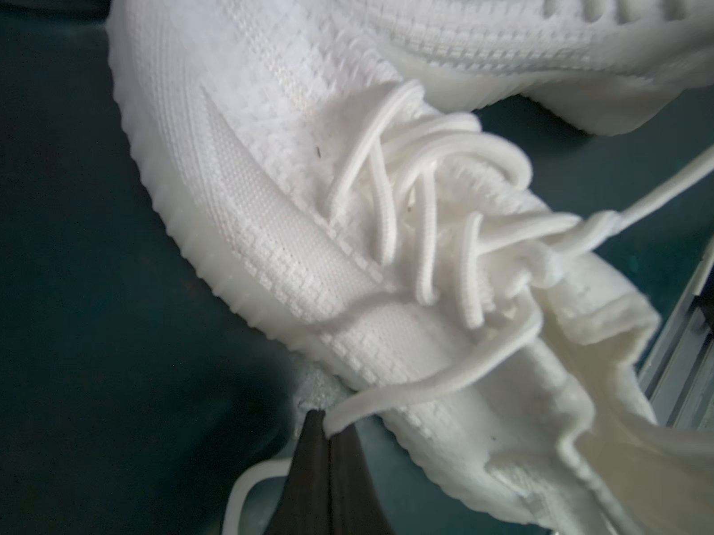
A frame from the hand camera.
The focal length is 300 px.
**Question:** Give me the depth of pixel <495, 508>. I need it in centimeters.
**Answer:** 11.1 cm

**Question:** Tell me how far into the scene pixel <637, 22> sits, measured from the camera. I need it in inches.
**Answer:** 4.9 in

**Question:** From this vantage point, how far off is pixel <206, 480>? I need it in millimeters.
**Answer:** 102 mm

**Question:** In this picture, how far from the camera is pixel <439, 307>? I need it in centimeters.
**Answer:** 8.8 cm

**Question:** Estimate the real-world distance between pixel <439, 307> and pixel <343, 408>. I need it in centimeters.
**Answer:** 3.9 cm

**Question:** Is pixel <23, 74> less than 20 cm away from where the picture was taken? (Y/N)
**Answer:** Y

